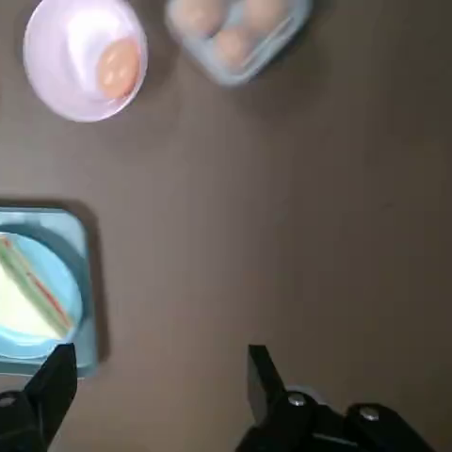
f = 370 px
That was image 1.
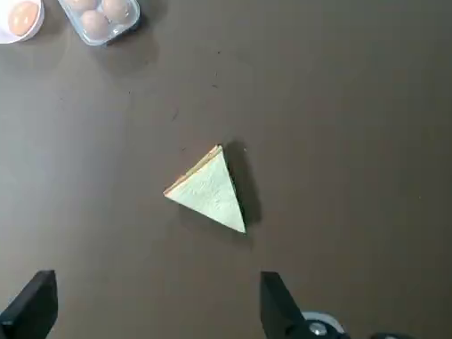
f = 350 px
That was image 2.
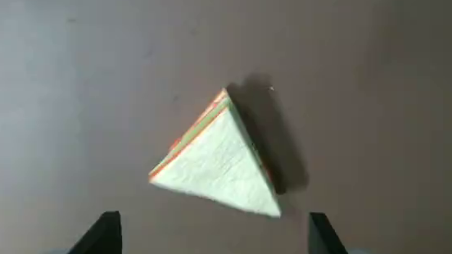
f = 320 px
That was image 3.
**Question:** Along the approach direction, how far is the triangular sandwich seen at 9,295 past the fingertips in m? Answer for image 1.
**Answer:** 0.269 metres along the approach axis.

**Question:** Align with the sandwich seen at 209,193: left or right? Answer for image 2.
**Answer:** right

